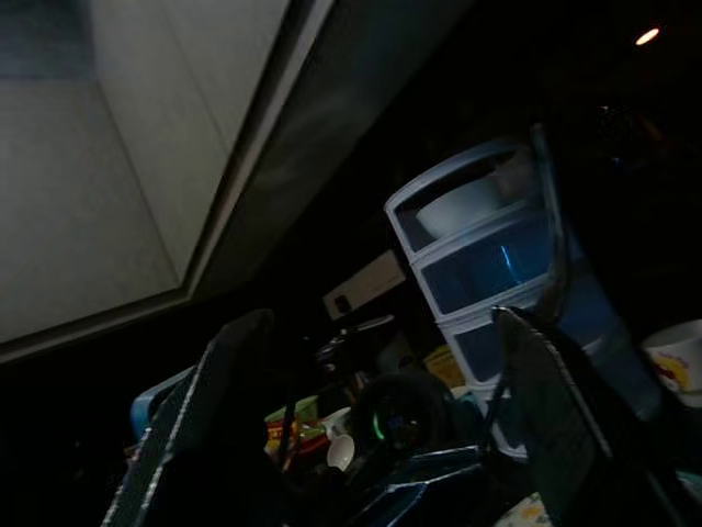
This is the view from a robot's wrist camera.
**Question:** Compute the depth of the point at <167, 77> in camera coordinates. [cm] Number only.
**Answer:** 85.4

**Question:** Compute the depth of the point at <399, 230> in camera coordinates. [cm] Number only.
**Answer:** 64.8

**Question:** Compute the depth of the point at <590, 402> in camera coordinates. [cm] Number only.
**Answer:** 7.1

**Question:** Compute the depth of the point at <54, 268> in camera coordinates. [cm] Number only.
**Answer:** 111.9

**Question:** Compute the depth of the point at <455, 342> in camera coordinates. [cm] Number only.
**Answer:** 61.4

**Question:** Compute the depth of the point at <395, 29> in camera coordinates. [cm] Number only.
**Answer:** 59.5

